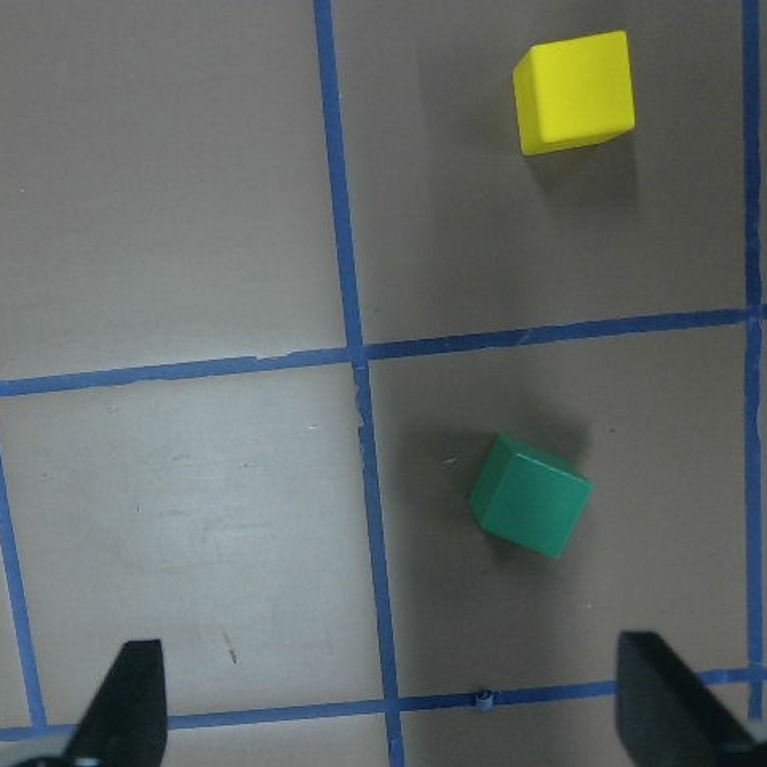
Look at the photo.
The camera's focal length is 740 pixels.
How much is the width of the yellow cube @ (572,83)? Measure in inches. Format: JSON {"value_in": 2}
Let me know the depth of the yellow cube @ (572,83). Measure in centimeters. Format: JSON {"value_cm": 38}
